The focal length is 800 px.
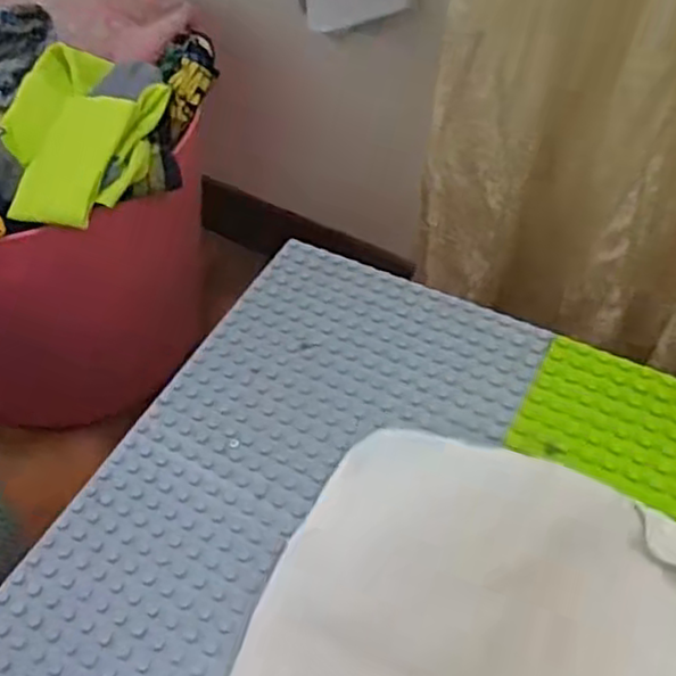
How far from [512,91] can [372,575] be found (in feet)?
1.414

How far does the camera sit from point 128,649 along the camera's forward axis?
1.721 ft

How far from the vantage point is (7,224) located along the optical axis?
69.9cm

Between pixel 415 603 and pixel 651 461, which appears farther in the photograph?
pixel 651 461

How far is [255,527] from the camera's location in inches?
22.98

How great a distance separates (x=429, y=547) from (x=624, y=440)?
0.185 m

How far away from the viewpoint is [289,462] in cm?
61.5

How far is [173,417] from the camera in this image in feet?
2.091

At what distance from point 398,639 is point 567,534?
12.7 centimetres

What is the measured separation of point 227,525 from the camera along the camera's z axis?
586mm

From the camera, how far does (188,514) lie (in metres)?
0.591

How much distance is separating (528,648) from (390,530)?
10.7 centimetres

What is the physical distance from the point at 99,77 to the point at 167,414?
14.26 inches

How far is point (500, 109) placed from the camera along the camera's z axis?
0.735m

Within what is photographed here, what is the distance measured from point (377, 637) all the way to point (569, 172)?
514 millimetres

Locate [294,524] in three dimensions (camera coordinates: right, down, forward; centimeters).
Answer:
(-3.5, 13.2, 58.5)

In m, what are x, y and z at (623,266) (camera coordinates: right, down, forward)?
(0.259, -0.069, 0.791)

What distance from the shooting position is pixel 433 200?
2.757 ft

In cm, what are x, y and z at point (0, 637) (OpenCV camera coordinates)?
(-22.9, 20.2, 52.8)
